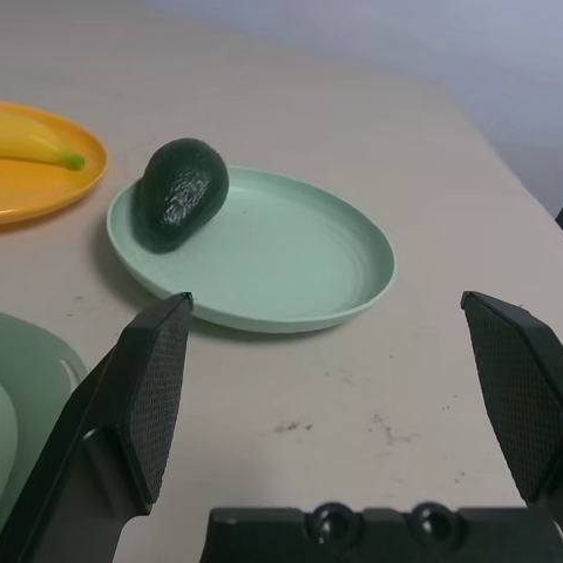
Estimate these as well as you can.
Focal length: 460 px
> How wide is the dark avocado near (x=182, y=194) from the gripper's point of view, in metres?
It measures about 0.051 m.
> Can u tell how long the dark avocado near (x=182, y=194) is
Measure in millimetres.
Roughly 75 mm.
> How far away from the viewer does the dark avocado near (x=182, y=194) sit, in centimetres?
Its depth is about 27.9 cm.
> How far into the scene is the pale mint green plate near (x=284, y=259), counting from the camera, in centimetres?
The camera is 31.7 cm from the pale mint green plate near (x=284, y=259).
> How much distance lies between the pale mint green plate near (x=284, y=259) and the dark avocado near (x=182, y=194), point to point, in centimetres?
About 8.2 cm apart.
